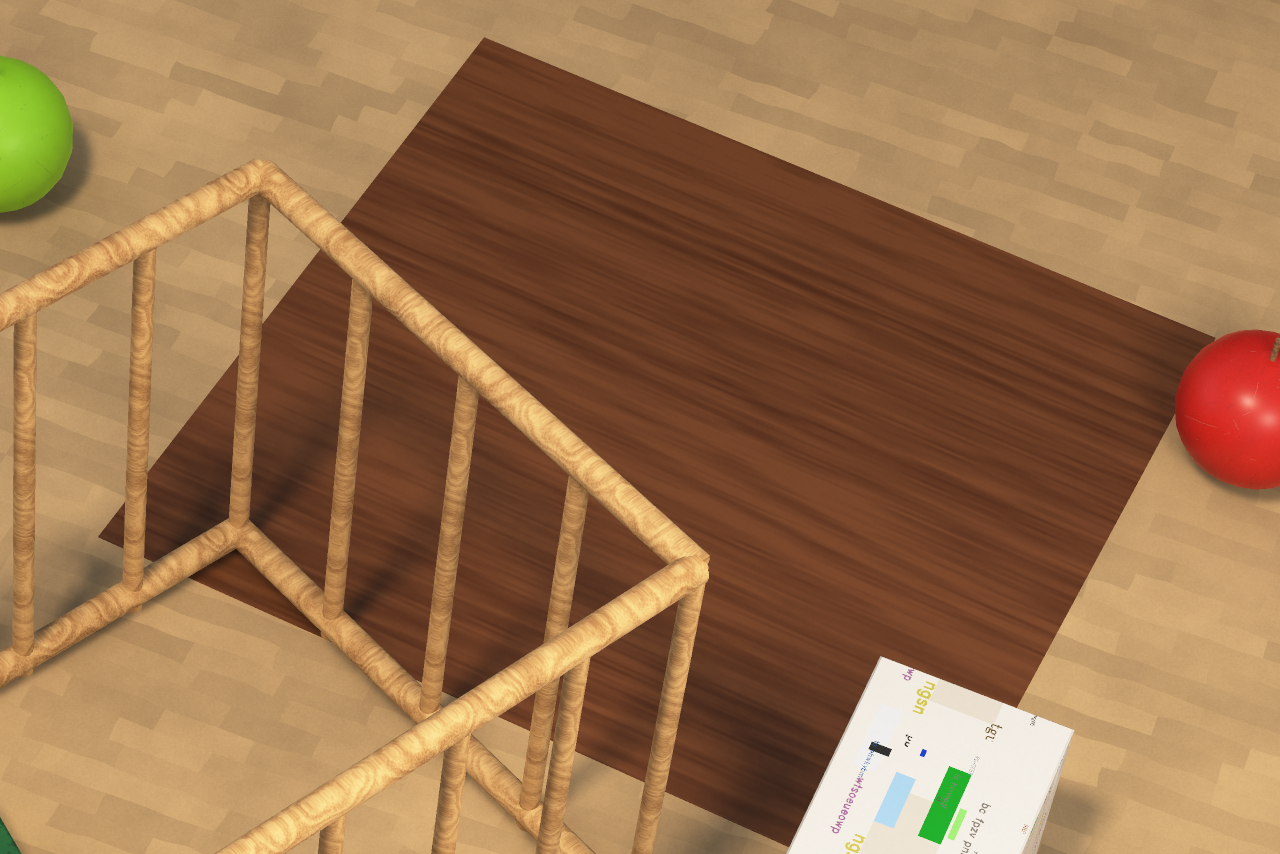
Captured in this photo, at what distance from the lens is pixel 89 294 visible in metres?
1.57

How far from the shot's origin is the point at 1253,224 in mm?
1665

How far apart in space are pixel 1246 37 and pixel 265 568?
510 millimetres

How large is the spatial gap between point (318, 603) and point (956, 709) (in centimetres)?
23.2

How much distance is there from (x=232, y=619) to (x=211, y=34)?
0.983ft

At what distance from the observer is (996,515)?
5.073ft

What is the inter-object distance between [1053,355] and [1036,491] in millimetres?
71

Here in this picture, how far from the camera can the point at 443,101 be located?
1660 mm

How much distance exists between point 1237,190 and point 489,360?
472mm

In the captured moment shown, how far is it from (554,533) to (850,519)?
11.0cm

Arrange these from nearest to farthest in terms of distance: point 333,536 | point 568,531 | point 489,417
1. point 568,531
2. point 333,536
3. point 489,417

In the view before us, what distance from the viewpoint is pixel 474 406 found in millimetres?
1325

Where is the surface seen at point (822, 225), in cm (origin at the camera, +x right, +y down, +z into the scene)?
(7.1, -7.9, 163.7)

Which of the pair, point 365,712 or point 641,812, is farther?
point 365,712

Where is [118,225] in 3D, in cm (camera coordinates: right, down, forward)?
(-19.8, -7.6, 159.5)

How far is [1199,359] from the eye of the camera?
5.091 ft

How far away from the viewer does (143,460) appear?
1.41 metres

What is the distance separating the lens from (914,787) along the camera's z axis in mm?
1367

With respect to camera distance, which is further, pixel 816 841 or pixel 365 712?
pixel 365 712

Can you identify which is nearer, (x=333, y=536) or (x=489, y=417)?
(x=333, y=536)

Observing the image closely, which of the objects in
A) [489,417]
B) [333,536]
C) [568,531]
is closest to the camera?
[568,531]

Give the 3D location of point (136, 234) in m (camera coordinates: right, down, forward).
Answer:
(-0.159, -0.061, 1.328)

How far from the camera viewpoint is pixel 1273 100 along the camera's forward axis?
5.628ft
